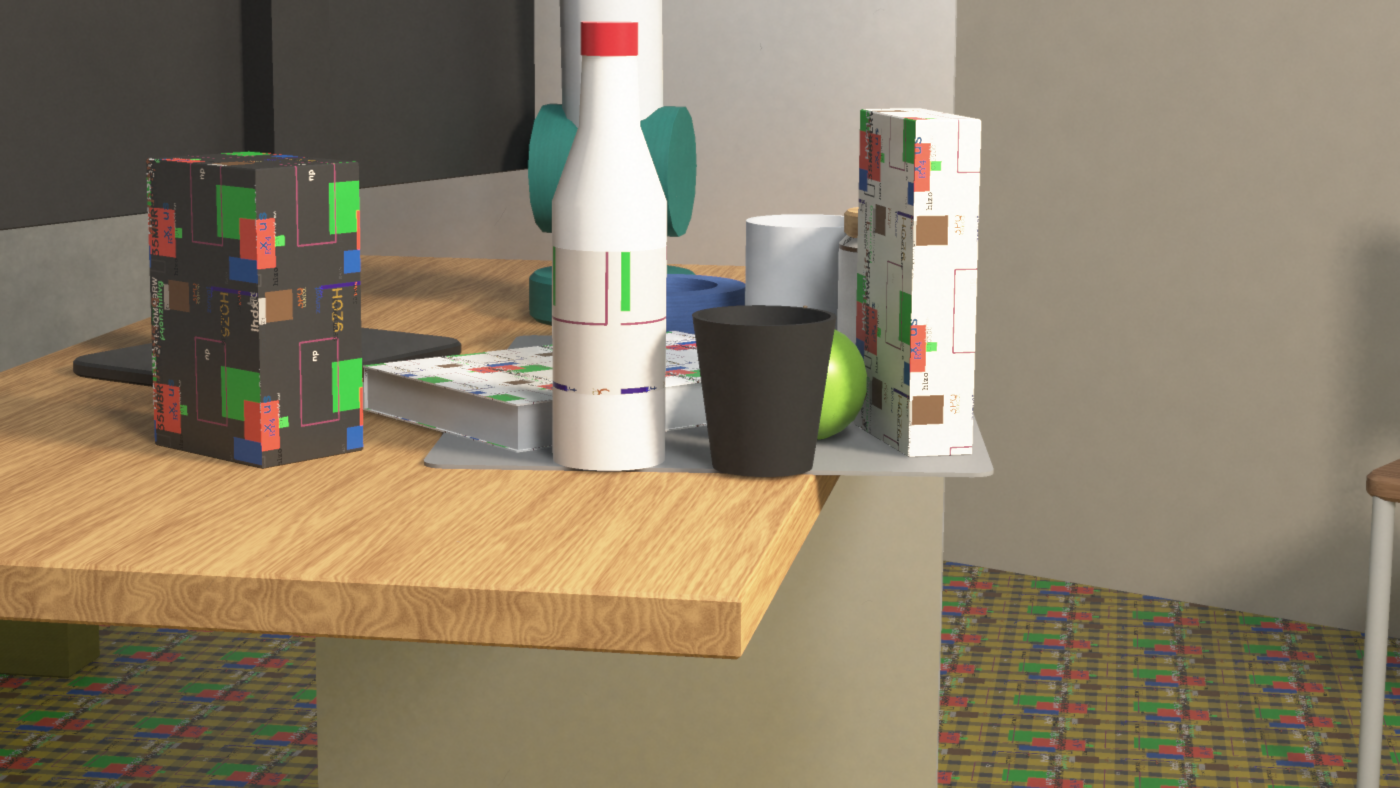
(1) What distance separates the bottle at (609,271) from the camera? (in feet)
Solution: 4.2 feet
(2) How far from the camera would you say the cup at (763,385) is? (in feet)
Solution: 4.2 feet
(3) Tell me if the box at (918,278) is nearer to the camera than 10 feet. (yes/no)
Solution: yes
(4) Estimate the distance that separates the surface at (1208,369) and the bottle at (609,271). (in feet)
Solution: 10.1 feet
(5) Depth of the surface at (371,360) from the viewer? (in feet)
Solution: 5.2 feet
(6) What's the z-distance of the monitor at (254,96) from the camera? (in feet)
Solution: 5.2 feet
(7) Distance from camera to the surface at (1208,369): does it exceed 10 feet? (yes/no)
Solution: yes
